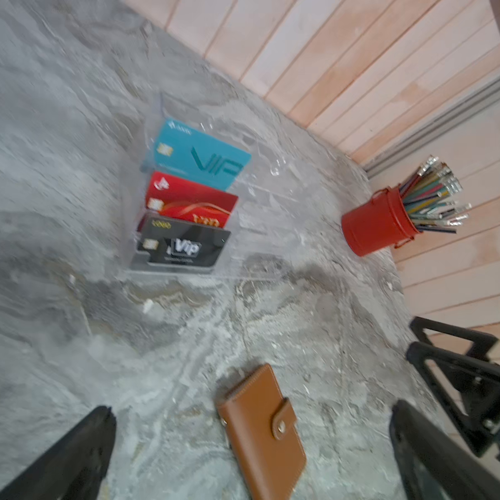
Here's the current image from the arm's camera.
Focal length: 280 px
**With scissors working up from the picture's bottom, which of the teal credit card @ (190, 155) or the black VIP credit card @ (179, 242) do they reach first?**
the black VIP credit card

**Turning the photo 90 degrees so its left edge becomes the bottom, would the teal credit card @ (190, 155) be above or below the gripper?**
below

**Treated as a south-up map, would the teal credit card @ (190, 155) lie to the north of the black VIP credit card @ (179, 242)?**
no

